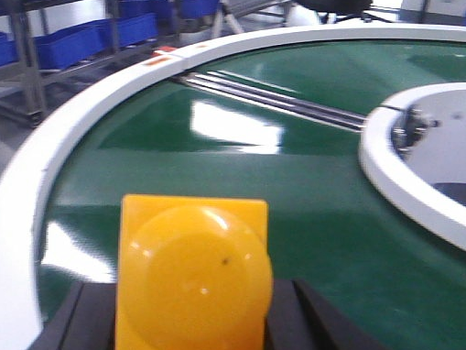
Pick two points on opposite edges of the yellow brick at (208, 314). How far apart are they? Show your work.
Actual span ≈ 3.2 cm
Edges: (116, 310), (265, 317)
Span in pixels = √((265 - 116)² + (317 - 310)²) = 149 px
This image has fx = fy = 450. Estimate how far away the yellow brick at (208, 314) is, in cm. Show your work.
Distance = focal length × actual span / span in pixels = 450 × 3.2 / 149 = 9.7 cm
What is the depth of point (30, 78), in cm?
260.4
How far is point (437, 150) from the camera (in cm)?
100.8
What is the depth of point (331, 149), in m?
0.817
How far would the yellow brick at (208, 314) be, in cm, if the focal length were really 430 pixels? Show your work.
Distance = focal length × actual span / span in pixels = 430 × 3.2 / 149 = 9.2 cm
